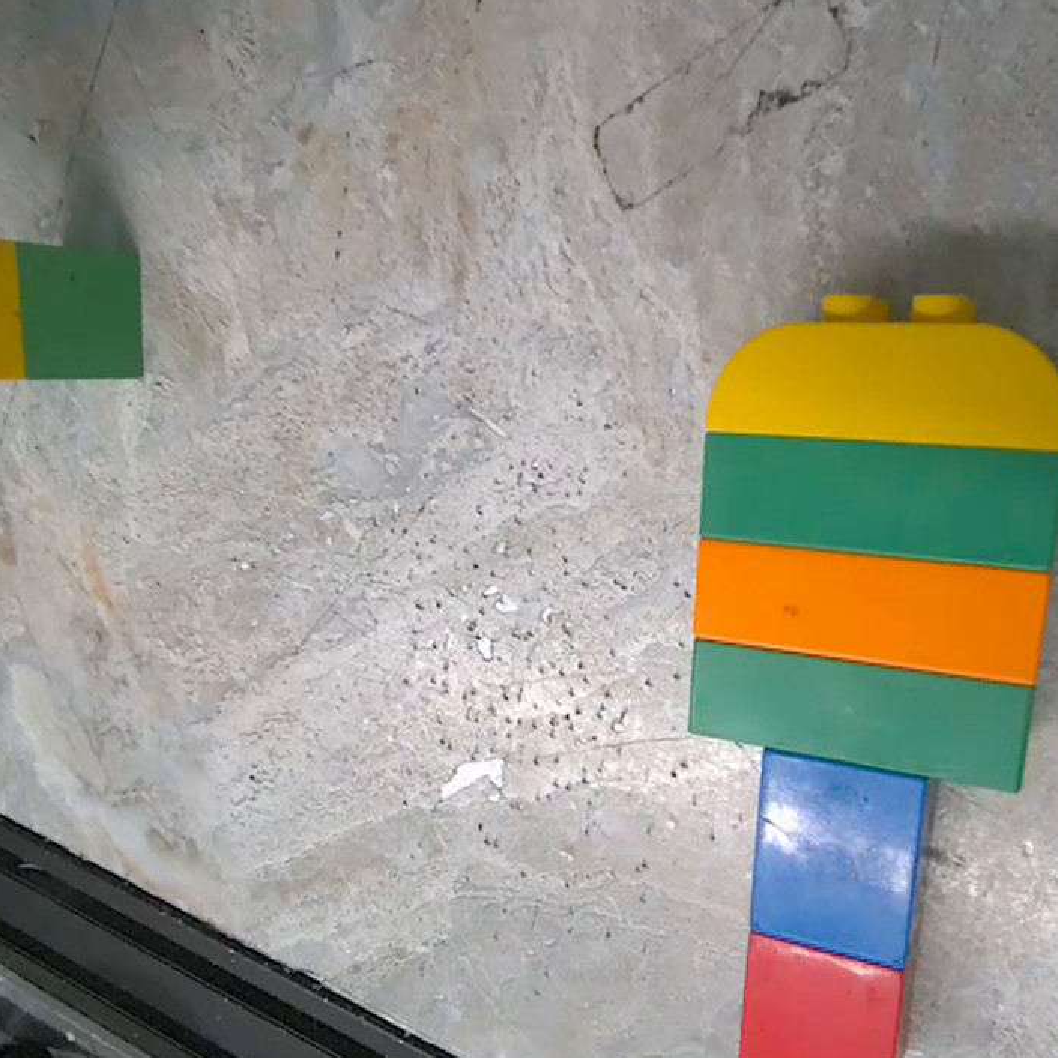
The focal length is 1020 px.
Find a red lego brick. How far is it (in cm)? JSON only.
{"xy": [815, 1006], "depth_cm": 21.2}
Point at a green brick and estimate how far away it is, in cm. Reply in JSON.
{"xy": [926, 725], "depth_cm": 18.9}
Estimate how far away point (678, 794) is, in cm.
25.0
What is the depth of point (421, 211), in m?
0.246
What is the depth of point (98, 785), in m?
0.345
